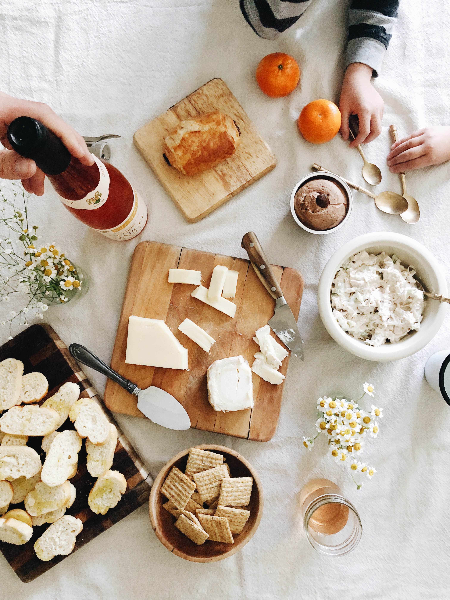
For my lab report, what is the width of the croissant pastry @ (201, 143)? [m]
Close to 0.070 m.
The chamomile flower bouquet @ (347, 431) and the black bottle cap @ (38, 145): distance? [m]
My estimate is 0.487 m.
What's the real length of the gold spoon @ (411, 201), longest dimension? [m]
Estimated 0.144 m.
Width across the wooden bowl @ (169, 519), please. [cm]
About 15.0 cm, judging by the image.
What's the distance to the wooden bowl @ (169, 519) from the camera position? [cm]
Close to 68.9 cm.
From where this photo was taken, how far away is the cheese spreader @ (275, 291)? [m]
0.696 m.
